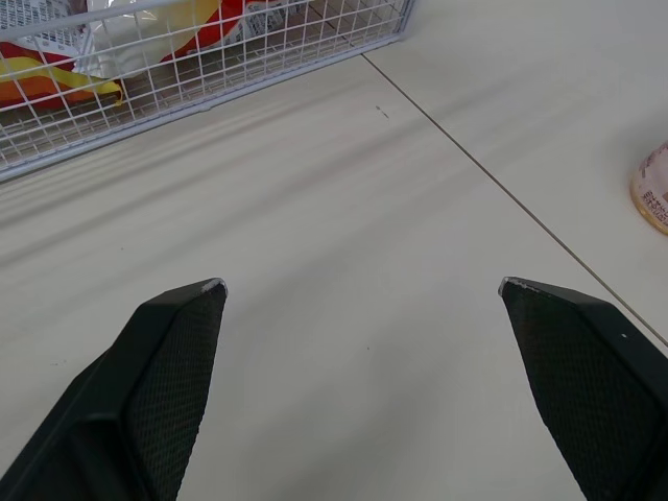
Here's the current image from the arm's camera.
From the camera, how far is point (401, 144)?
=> 28.1cm
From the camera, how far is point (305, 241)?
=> 23.0cm
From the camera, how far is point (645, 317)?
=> 24.2cm
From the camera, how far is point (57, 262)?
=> 20.2cm
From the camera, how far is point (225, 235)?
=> 22.3cm
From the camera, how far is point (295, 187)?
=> 24.7cm
